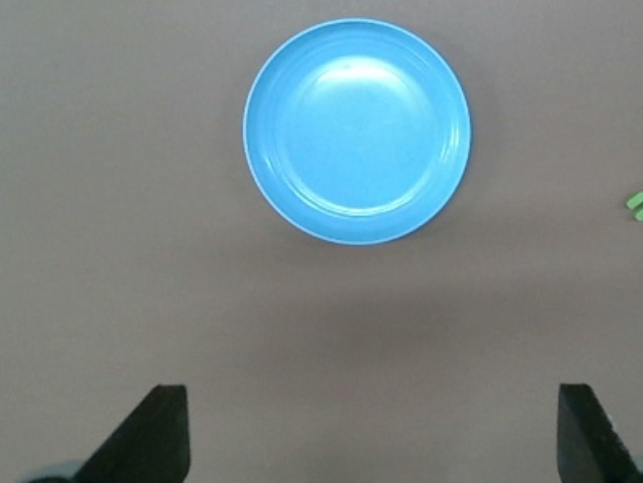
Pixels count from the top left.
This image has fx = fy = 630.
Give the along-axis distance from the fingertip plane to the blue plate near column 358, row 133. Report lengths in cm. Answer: 40.5 centimetres
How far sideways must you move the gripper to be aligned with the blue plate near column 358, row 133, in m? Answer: left 0.041 metres
